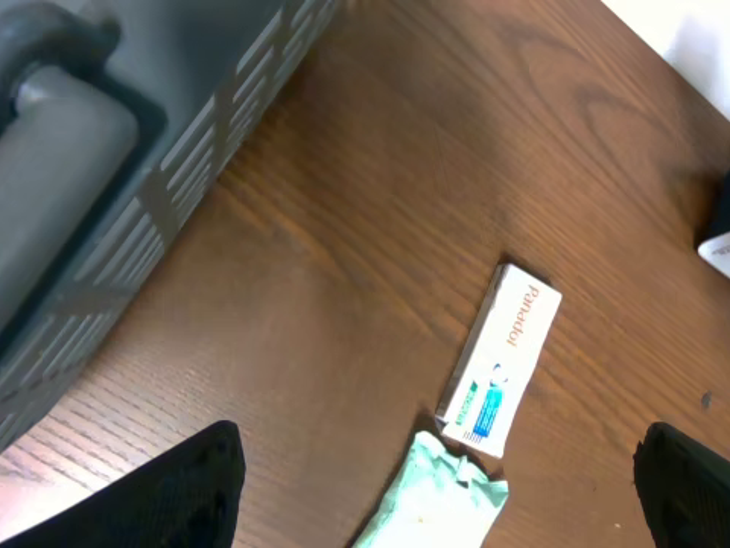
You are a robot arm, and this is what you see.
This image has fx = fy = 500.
* **the package near (508,335) offset from fingertips along pointing direction:** 230 mm
* **the package near (508,335) sideways correction:** right by 52 mm
